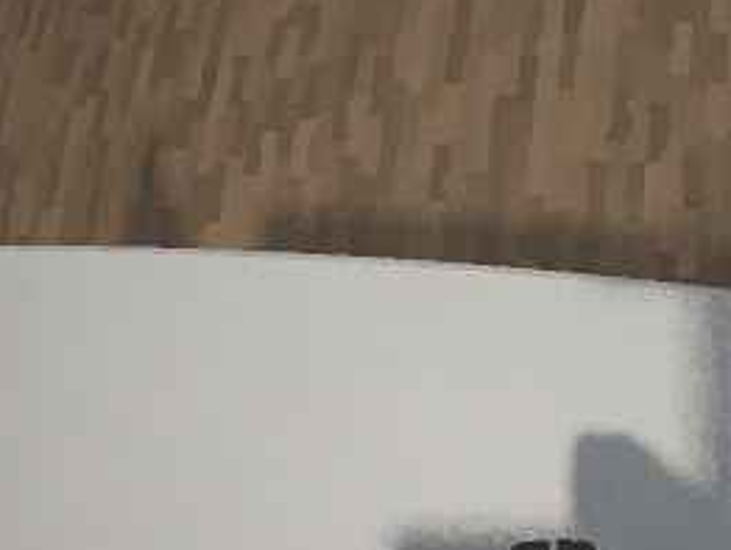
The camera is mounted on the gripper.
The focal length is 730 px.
The spot at (48, 9) or the spot at (712, 135): which one is nearer the camera? Tell me briefly. Looks like the spot at (712, 135).
how far away is the spot at (629, 403) from the camera in this shot
Tell me briefly. It's roughly 16.8 centimeters from the lens.
Determine whether the spot at (662, 23) is positioned farther from the camera than the spot at (73, 302). Yes.
From the camera, how far is the spot at (112, 319)? Tell me briefly. 21.5 centimeters or so.
please estimate depth for the spot at (601, 207)
Tell me briefly. Somewhere near 107.2 centimeters.
What is the Euclidean distance between the spot at (48, 9) and the spot at (629, 403)? Tell me briefly. The distance is about 166.5 centimeters.
What's the spatial distance between the spot at (73, 302) and the spot at (601, 207)? Tell me briefly. Estimated: 96.9 centimeters.
